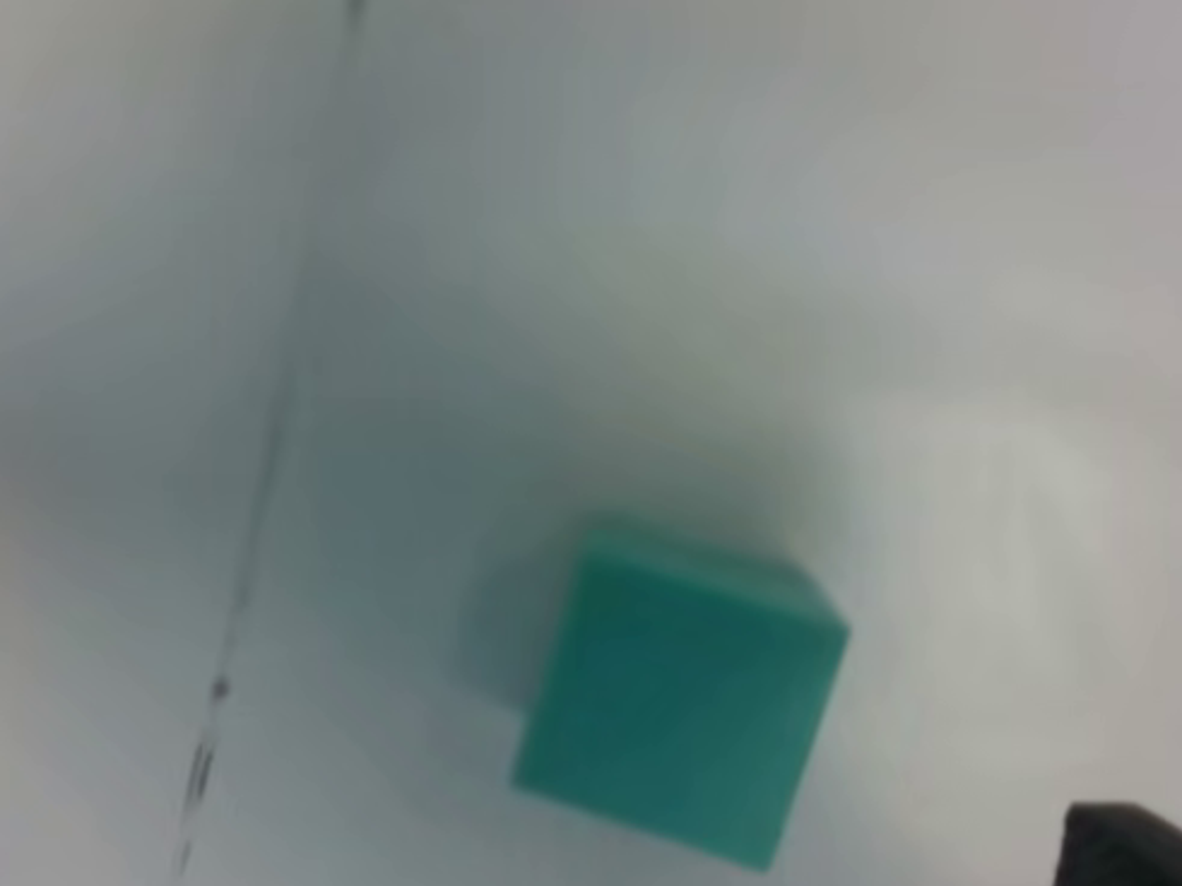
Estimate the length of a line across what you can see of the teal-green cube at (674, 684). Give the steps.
Real span ≈ 4.2 cm
Endpoints: (557, 645), (815, 731)
Span in the image = √((815 - 557)² + (731 - 645)²) = 272 px
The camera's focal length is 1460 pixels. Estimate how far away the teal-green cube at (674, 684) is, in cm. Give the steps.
Distance = focal length · real span / span in the image = 1460 · 4.2 / 272 = 22.5 cm
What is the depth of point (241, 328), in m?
0.262
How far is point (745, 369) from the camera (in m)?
0.254
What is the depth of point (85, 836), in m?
0.287
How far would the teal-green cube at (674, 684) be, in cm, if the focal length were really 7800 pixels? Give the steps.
Distance = focal length · real span / span in the image = 7800 · 4.2 / 272 = 120.4 cm
